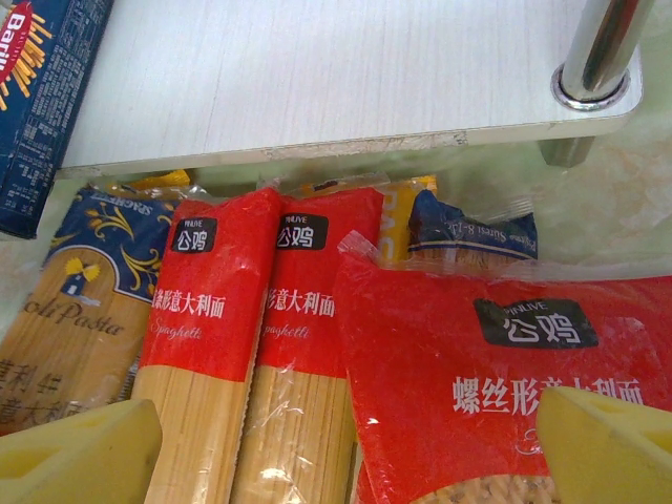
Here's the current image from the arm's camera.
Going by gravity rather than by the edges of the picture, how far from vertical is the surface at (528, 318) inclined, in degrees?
49
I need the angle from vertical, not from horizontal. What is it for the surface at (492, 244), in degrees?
60
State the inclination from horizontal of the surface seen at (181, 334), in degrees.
2
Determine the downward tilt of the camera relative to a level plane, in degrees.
65
